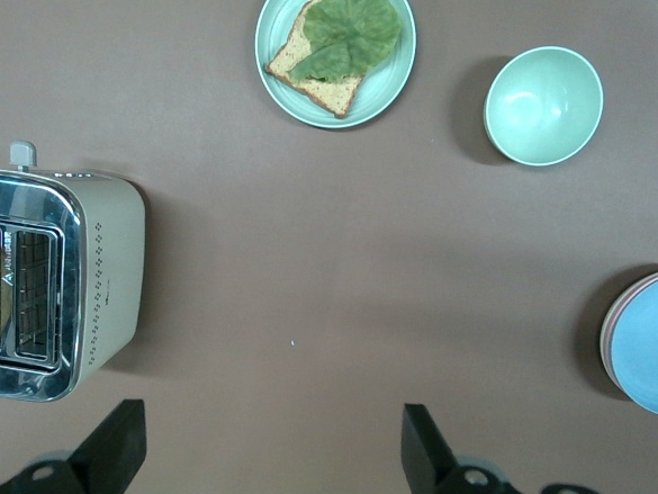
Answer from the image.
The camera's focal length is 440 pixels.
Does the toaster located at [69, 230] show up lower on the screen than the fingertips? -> No
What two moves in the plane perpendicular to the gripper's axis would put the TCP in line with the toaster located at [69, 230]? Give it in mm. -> 226 mm to the left; 71 mm up
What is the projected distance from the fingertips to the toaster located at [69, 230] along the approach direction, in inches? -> Approximately 11.1 in
